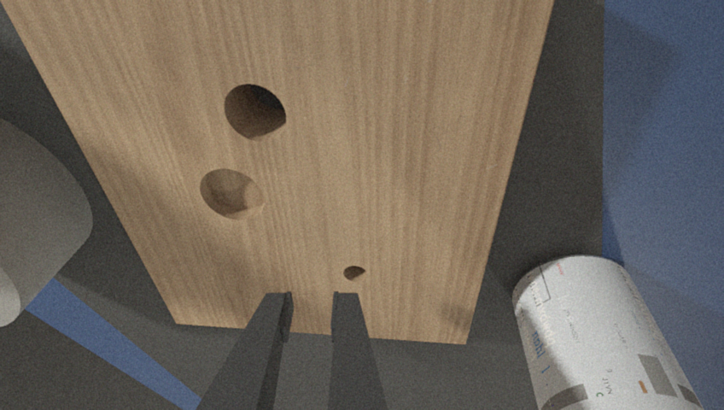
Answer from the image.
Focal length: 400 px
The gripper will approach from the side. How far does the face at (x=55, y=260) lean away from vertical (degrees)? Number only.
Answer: 0
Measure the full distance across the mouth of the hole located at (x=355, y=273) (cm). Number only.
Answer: 1.0
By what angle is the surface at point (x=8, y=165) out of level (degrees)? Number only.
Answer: 90
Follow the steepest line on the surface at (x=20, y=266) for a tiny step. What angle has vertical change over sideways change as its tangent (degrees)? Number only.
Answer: 90
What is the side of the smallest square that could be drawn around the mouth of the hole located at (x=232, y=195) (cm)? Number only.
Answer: 2.4
